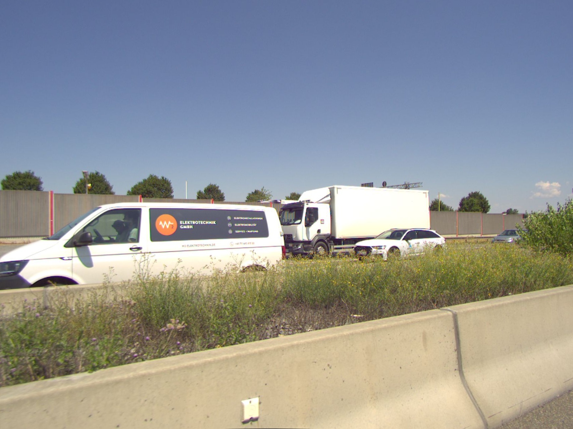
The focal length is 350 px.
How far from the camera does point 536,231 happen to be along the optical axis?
30.1 ft

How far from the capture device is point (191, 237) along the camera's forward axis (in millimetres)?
6389

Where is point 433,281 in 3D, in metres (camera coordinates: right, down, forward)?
(1.68, 0.74, 4.10)

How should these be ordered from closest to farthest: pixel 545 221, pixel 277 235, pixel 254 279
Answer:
pixel 254 279, pixel 277 235, pixel 545 221

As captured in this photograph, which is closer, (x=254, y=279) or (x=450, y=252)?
(x=254, y=279)

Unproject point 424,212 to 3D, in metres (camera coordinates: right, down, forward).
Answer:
(8.26, -0.10, 21.52)

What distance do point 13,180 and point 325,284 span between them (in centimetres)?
7672

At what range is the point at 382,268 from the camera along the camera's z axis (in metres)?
4.42

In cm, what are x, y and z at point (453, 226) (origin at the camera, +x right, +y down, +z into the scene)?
(2315, 158, 5009)

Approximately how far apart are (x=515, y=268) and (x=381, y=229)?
14.9 m

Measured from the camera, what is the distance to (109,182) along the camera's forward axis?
72.3 m

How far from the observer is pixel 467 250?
4.82 m

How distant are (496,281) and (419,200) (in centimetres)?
1778

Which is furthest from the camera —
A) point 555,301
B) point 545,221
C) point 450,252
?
point 545,221

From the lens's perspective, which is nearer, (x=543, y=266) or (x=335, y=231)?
(x=543, y=266)

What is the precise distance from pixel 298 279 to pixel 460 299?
1.59 m

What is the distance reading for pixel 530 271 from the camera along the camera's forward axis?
457cm

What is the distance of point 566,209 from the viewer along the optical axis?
9.07 metres

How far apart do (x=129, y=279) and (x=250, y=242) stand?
91.7 inches

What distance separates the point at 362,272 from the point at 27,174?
7712cm

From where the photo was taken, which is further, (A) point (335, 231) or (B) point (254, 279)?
(A) point (335, 231)

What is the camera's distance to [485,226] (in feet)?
179

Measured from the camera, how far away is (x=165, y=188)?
246ft
